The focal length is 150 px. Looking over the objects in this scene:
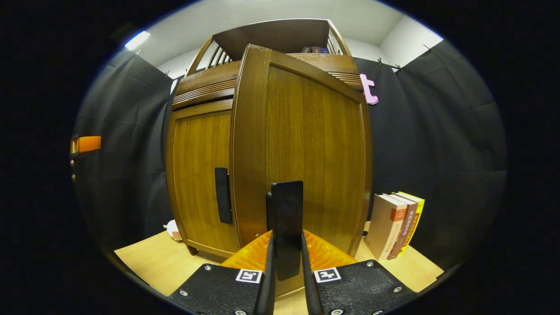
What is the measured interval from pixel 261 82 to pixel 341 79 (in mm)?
259

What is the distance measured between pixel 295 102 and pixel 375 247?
69.2 cm

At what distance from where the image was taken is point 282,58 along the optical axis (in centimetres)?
18.3

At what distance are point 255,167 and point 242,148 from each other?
2.7 centimetres

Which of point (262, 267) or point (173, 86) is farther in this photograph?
point (173, 86)

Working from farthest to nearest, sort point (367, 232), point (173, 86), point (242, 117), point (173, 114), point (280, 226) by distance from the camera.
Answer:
point (173, 86) → point (367, 232) → point (173, 114) → point (242, 117) → point (280, 226)

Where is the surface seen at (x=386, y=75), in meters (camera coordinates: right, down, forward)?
(0.906, -0.833, 0.843)

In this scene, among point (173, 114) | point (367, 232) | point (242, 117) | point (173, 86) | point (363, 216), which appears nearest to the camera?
point (242, 117)

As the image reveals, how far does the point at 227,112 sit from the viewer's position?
35.7 cm

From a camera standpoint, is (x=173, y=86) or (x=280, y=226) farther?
(x=173, y=86)

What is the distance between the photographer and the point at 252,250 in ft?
0.32

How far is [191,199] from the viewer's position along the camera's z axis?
15.31 inches

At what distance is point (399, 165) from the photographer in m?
0.80

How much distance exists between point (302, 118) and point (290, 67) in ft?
0.32

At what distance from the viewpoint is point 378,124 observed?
0.84 meters

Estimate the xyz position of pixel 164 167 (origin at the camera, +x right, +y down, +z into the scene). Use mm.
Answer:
(-859, 72, 846)

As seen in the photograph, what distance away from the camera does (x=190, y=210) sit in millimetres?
397

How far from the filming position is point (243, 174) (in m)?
0.16

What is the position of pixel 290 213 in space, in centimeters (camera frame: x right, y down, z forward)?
(0.9, 5.8, 12.6)

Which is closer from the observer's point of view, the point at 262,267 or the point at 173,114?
the point at 262,267

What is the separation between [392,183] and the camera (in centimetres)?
80.4

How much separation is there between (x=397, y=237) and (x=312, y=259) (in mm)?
540

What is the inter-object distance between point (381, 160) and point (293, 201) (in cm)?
97.2
